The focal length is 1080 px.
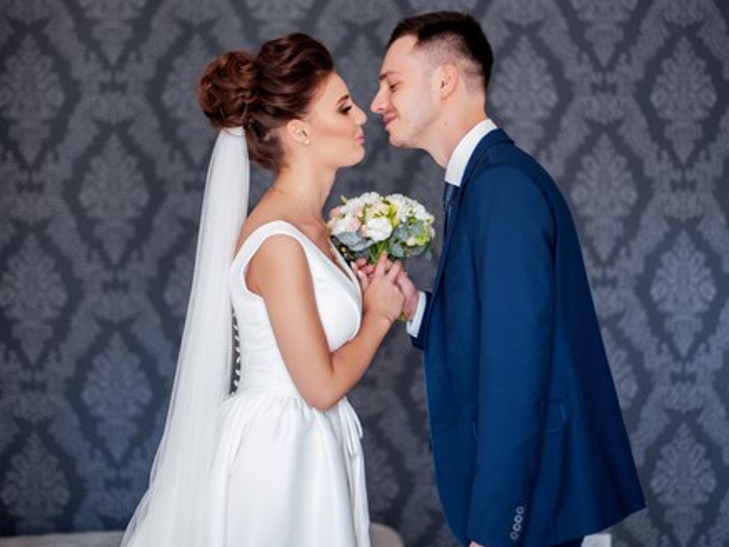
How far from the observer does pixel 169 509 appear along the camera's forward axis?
2784 millimetres

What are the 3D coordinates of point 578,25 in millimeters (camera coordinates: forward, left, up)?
(4367, -875, 1015)

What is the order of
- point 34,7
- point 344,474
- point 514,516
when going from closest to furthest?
point 514,516 → point 344,474 → point 34,7

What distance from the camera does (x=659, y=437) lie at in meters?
4.45

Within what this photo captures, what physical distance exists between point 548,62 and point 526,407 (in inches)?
95.6

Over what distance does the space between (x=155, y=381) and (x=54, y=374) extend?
0.41 metres

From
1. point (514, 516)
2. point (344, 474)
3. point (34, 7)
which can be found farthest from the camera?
point (34, 7)

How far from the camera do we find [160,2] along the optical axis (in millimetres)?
4274

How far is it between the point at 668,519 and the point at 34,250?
2.81 meters

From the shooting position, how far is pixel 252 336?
9.27 ft

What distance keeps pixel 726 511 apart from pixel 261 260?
2.68m

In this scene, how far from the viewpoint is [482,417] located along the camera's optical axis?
2.29m

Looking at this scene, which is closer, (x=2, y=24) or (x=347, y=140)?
(x=347, y=140)

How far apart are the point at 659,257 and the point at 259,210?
84.4 inches

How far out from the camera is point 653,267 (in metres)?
4.42

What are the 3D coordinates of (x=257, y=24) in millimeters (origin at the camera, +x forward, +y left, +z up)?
(4283, 426, 996)

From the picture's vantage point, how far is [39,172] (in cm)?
429

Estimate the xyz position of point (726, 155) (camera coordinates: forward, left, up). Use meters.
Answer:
(4.44, -1.51, 0.49)

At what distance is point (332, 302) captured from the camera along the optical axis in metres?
2.81

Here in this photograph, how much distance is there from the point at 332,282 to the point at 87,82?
1946 millimetres

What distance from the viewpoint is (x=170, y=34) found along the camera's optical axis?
169 inches

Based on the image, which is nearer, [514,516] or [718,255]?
[514,516]

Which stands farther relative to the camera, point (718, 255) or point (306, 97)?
point (718, 255)
